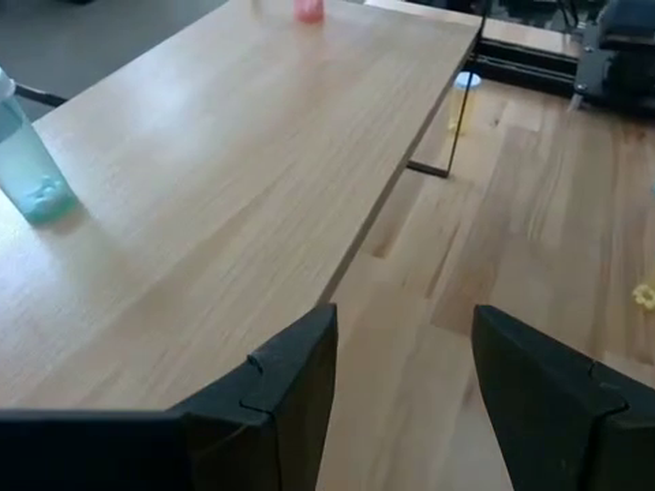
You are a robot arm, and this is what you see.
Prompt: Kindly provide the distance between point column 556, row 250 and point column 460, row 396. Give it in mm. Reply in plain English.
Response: Straight-line distance, point column 556, row 250 to point column 460, row 396: 165 mm.

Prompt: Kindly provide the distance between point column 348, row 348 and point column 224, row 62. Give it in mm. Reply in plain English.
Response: Straight-line distance, point column 348, row 348 to point column 224, row 62: 215 mm.

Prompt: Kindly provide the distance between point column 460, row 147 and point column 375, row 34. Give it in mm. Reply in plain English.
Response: Straight-line distance, point column 460, row 147 to point column 375, row 34: 186 mm.

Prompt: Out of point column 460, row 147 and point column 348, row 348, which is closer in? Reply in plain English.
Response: When point column 460, row 147 and point column 348, row 348 are compared by distance to the camera, the closer is point column 348, row 348.

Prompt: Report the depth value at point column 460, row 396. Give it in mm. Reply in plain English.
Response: From the look of it, point column 460, row 396 is 294 mm from the camera.

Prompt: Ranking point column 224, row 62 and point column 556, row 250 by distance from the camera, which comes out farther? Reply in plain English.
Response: From the camera's viewpoint, the farther of point column 224, row 62 and point column 556, row 250 is point column 556, row 250.

